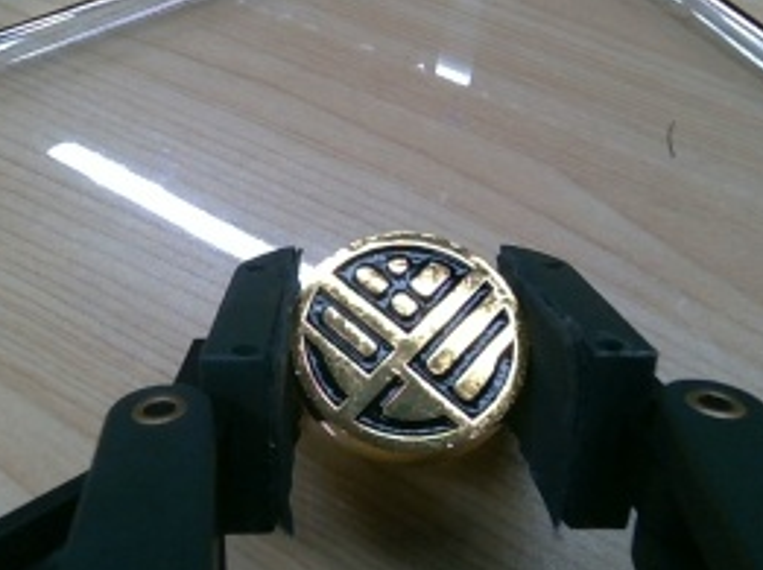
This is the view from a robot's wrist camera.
Set the gripper width for the round black-and-gold medallion @ (407, 349): how wide is it? Tell me briefly. Answer: Looks like 2.6 centimeters.
For this image, determine the depth of the round black-and-gold medallion @ (407, 349). Answer in a sentence. Answer: The depth is 7.2 centimeters.
